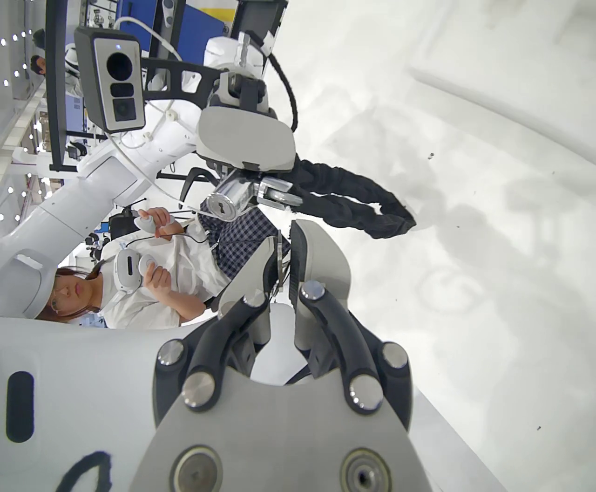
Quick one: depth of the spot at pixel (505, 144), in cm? around 24.7 centimeters
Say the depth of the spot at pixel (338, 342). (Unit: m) around 0.066 meters
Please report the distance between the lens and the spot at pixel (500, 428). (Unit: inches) around 10.2 inches
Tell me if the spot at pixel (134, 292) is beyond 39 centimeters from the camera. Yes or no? yes
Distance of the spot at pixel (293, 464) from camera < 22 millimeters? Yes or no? no
